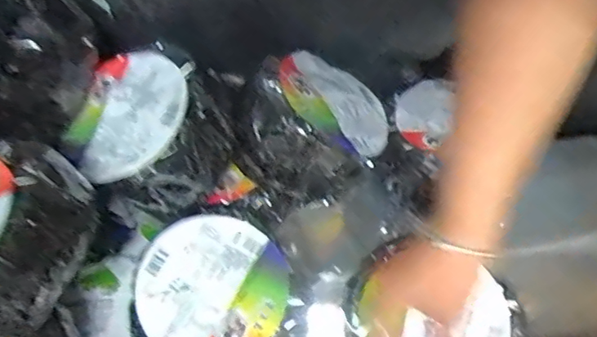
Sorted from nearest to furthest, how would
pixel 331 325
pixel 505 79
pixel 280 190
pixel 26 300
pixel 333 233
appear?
pixel 505 79, pixel 26 300, pixel 280 190, pixel 331 325, pixel 333 233

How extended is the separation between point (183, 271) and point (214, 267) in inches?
1.25

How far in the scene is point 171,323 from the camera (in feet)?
1.750

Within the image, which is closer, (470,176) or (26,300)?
(470,176)

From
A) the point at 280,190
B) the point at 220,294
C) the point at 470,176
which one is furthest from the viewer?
the point at 280,190

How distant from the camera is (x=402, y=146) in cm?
66.4

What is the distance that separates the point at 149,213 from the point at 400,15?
36.0 centimetres

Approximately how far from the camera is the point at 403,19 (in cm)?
64.3

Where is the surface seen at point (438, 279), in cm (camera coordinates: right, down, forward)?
(10.0, 8.0, 39.4)

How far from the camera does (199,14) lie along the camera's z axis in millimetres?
678

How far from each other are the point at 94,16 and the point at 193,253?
274mm

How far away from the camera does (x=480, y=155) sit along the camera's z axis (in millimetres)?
331

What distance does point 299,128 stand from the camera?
0.570 m

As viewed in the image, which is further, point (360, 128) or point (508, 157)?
point (360, 128)

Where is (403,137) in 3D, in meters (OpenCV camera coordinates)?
(0.129, -0.039, 0.674)

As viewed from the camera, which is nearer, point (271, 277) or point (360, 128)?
point (271, 277)

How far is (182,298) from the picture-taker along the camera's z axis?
54.9 centimetres

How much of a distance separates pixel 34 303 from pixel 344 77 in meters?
0.423

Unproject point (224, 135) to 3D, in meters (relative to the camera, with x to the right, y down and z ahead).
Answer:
(-0.077, -0.034, 0.571)

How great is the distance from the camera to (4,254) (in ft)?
1.318

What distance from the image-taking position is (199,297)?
0.547 metres

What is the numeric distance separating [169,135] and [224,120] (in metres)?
0.065

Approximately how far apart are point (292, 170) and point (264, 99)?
8.2cm
